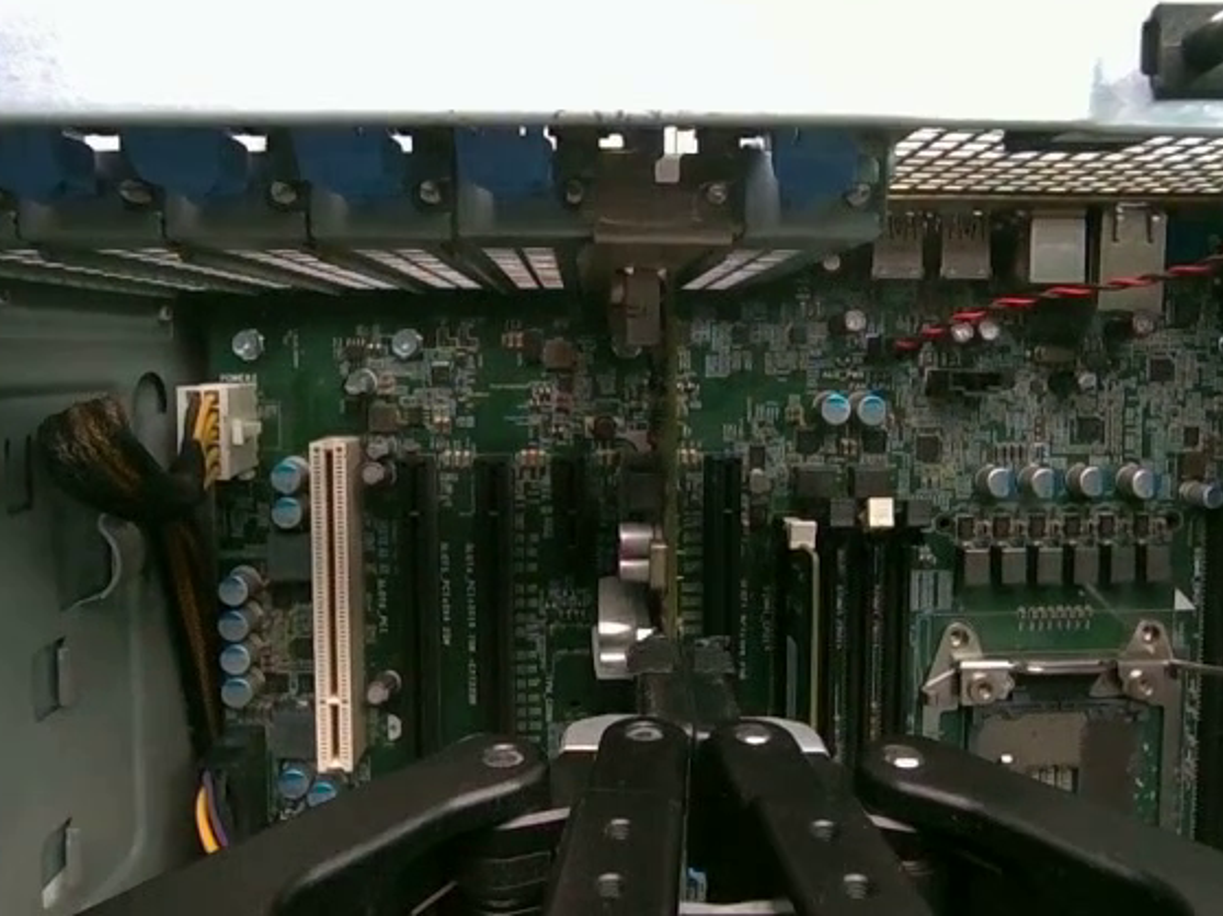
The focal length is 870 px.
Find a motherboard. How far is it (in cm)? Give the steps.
Location: (936, 533)
Edge pixels: (215, 512), (1208, 526)
Size in the image = sqrt((1208 - 215)^2 + (526 - 512)^2) = 993 px
True size ≈ 27.6 cm
Depth = focal length * true size / size in the image = 870 * 27.6 / 993 = 24.2 cm
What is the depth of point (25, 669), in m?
0.17
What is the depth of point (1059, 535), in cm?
24.1
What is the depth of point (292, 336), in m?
0.23
